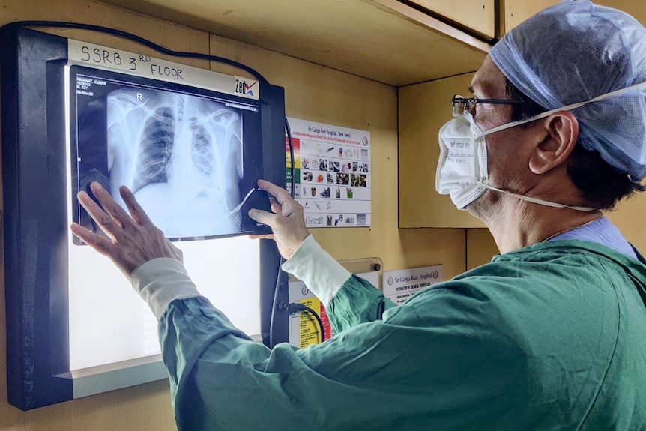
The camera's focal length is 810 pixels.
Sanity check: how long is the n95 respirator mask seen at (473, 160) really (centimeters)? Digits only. 22.2
